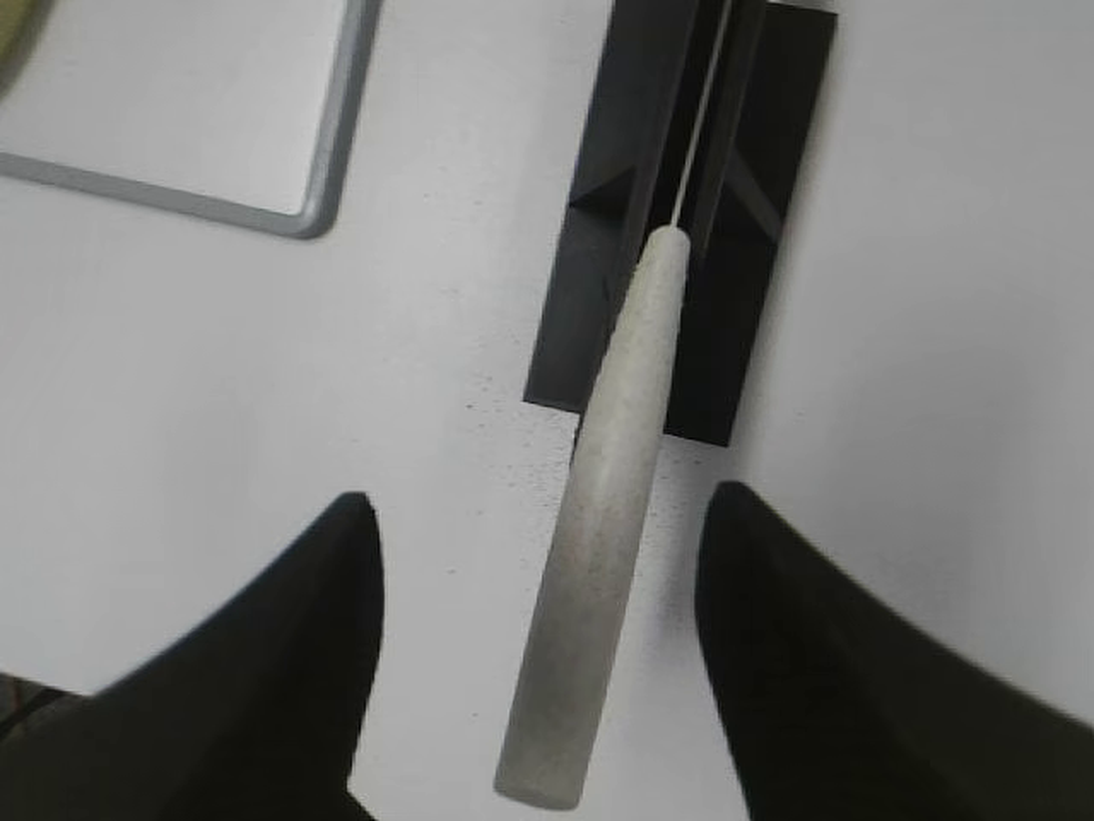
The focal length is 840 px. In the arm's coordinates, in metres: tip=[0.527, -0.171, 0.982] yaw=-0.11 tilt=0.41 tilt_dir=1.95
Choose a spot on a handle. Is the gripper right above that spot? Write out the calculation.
Handle: pixel (605, 500)
Spot straight below the gripper: (586, 487)
Offset right in the picture ≈ 0.004 m
Offset up in the picture ≈ -0.003 m
Picture right, in the arm's axes = (cos(yaw), sin(yaw)) = (cos(-0.11), sin(-0.11)) = (0.994, -0.110)
Picture up, in the arm's axes = (-sin(yaw), cos(yaw)) = (0.110, 0.994)
Move = offset right · picture right + offset up · picture up = 0.004 · (0.994, -0.110) + (-0.003) · (0.110, 0.994) = (0.004, -0.003) m
New position = tip + move = (0.527, -0.171) + (0.004, -0.003) = (0.531, -0.174) m
Distance to move = √(0.004² + (-0.003)²) = 0.005 m
Lined up (within 0.02 m)? 0.005 < 0.02, so yes
